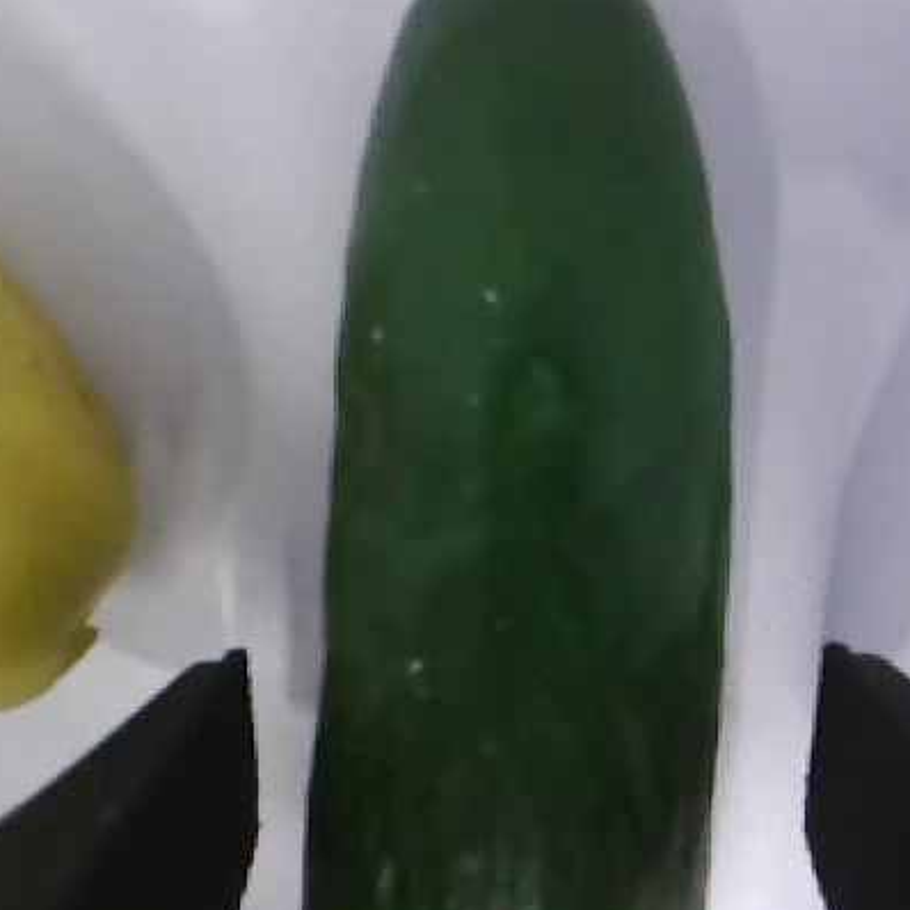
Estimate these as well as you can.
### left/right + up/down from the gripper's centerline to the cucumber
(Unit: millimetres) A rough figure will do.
1 mm left, 27 mm up

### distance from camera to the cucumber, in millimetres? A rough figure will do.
approx. 99 mm

